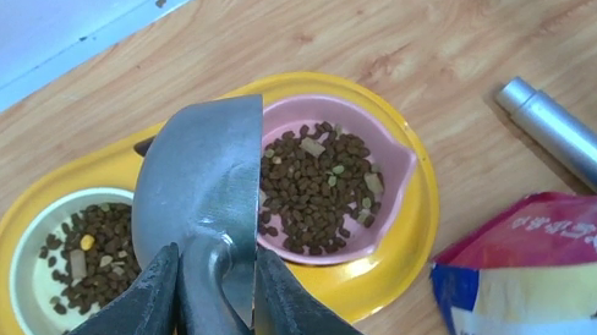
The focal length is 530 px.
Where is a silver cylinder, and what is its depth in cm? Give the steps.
Pixel: (559, 131)
Endpoints: (566, 166), (593, 133)
Size in the image = √((593 - 566)² + (166 - 133)²) = 43 px
Actual size ≈ 3.2 cm
Distance from the camera = focal length × actual size / size in the image = 530 × 3.2 / 43 = 39.4 cm
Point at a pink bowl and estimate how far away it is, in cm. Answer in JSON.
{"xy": [307, 109], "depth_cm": 41.1}
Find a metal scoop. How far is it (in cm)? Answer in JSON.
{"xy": [195, 201], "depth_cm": 15.6}
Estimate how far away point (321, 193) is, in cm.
40.0
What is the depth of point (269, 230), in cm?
39.9
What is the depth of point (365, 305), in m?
0.402
